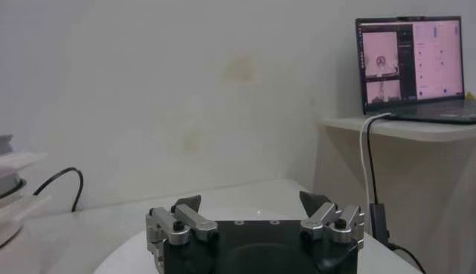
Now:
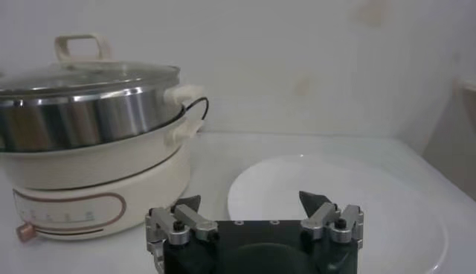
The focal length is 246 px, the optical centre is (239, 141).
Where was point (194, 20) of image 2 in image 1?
[54, 84]
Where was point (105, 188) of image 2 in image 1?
out of view
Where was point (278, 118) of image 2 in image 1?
[169, 179]
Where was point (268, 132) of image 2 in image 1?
[160, 195]
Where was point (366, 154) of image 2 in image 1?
[260, 199]
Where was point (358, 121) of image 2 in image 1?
[250, 168]
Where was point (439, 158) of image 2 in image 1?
[326, 189]
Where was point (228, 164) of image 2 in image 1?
[103, 245]
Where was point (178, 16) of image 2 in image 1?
[32, 81]
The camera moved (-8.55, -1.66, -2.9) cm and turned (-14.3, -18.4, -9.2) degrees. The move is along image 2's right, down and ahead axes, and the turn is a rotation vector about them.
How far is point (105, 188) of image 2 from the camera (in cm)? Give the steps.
Same point in image 1: out of view, so can't triangulate
Estimated depth ≈ 33.3 cm
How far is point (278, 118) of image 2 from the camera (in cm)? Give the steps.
Same point in image 1: (169, 179)
Lens distortion: small
With the camera's turn undone = (169, 179) rotated by (14.3, 18.4, 9.2) degrees = (250, 112)
Disparity in x = 250 - 278 = -28 px
Pixels from centre = 250 - 239 = 11 px
Depth = (focal length × move right - pixels from centre × move ahead) / disparity = (246 × (-8.55) - 11 × (-2.9)) / (-28) = (-2103.3 - (-31.9)) / (-28) = -2071.4 / (-28) = 74.0 cm
